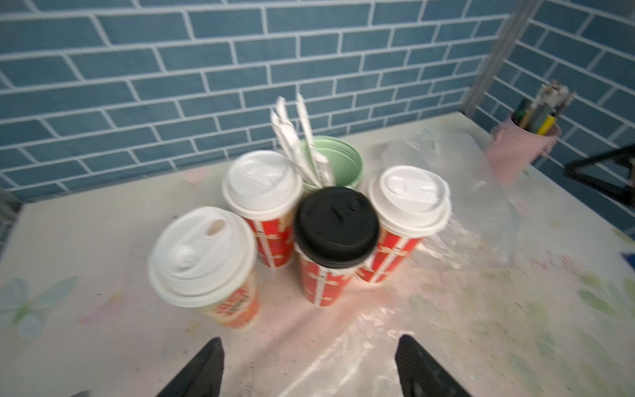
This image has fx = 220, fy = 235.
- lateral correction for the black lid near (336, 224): 2.5 centimetres right
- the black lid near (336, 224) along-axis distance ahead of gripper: 12.4 centimetres
